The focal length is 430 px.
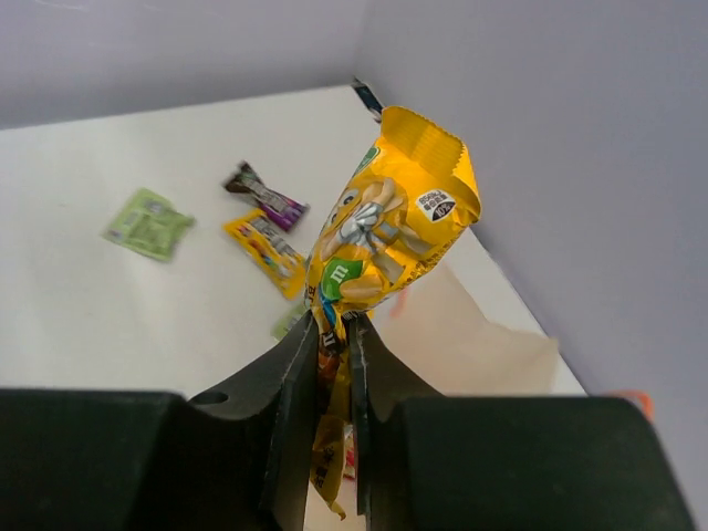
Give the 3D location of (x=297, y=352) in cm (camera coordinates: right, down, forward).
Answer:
(-1.4, 1.9, 10.3)

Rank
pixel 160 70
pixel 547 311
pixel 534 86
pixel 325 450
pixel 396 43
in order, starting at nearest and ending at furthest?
pixel 325 450 < pixel 534 86 < pixel 547 311 < pixel 160 70 < pixel 396 43

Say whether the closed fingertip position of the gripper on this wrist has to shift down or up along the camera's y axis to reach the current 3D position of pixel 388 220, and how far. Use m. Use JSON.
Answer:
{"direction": "up", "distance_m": 0.030}

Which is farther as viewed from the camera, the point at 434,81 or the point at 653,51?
the point at 434,81

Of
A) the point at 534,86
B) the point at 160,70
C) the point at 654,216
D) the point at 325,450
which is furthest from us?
the point at 160,70

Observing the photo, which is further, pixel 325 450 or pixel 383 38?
pixel 383 38

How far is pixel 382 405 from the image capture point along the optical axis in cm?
7.0

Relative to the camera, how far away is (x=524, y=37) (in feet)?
1.78

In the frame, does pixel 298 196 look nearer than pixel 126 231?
No

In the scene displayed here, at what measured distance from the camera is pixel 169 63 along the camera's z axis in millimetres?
690

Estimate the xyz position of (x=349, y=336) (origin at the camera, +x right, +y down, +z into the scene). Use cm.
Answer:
(-0.2, 1.8, 12.2)

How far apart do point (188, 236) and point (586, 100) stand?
1.737 ft

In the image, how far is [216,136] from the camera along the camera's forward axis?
69.7 cm

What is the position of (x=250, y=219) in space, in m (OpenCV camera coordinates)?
(-0.143, -0.072, 0.596)

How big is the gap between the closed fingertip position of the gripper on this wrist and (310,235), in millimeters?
501

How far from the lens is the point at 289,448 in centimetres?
8.0

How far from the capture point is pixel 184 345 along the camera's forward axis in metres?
0.52

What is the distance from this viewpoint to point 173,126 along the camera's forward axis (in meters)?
0.69

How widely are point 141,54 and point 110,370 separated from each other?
48.0cm

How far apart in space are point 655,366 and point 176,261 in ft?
2.02

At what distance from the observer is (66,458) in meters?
0.03

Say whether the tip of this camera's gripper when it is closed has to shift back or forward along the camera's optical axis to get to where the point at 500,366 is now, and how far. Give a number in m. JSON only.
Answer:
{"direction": "forward", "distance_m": 0.195}

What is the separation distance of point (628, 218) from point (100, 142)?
72.3cm

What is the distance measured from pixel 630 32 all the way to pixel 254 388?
0.54m

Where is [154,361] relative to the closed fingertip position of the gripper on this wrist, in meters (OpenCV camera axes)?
(-0.226, 0.087, 0.350)

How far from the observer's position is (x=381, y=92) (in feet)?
2.76

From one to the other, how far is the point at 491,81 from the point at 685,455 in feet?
1.77
